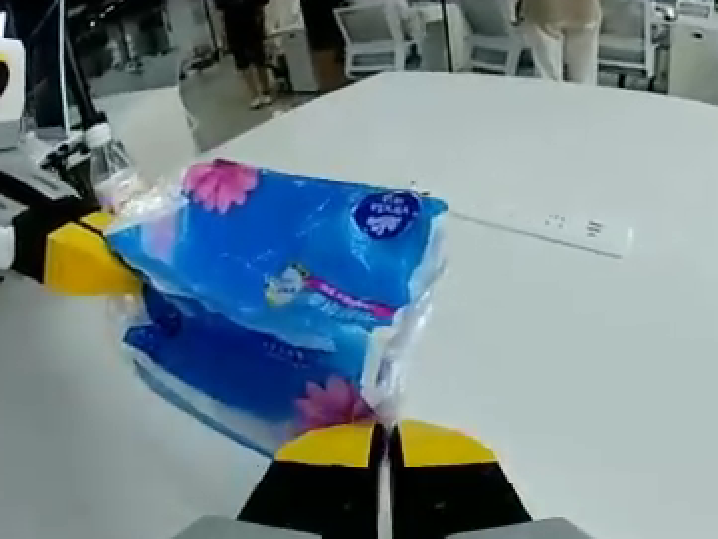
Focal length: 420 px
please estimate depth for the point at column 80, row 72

62.2 centimetres

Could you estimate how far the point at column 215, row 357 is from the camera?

14.3 centimetres

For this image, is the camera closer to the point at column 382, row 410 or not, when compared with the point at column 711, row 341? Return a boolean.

true

